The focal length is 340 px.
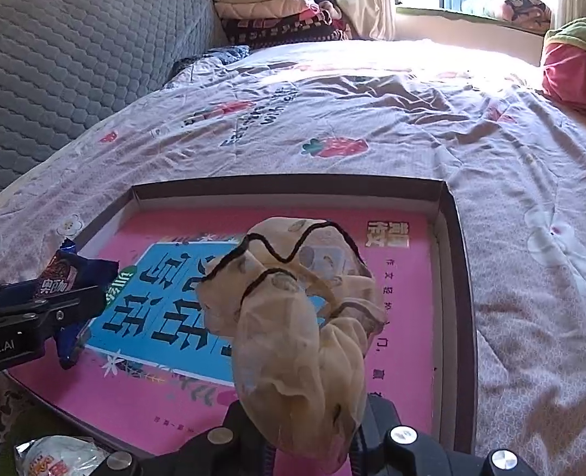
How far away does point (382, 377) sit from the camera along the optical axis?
14.4 centimetres

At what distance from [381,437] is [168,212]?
0.976 ft

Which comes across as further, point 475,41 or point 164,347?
point 475,41

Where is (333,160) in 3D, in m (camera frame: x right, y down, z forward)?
(0.043, -0.085, 0.356)

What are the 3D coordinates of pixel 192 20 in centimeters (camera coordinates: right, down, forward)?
(-46.9, -102.1, 125.8)

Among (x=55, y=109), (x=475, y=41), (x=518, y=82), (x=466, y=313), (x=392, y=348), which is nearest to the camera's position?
(x=466, y=313)

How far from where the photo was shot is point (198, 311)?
0.201m

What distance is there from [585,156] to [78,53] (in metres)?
1.206

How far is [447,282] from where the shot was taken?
6.94 inches

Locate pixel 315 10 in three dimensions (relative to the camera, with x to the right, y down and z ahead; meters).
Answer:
(0.102, -1.272, 1.538)

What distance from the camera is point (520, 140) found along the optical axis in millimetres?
356

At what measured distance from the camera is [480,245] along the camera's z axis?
0.714 feet

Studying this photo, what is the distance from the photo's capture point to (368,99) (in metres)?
0.519

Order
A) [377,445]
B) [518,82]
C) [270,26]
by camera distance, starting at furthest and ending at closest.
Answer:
[270,26] → [518,82] → [377,445]

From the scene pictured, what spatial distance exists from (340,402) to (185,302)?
15.7 cm

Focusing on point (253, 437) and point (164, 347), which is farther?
point (164, 347)

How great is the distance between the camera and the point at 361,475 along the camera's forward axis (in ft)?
0.204

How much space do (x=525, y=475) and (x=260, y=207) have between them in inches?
10.56

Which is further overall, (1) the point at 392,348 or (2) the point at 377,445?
(1) the point at 392,348

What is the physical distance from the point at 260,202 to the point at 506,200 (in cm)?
22.2

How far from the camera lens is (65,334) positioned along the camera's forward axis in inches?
6.29

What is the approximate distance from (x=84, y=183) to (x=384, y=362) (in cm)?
46.5

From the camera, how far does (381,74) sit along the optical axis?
62.5 cm
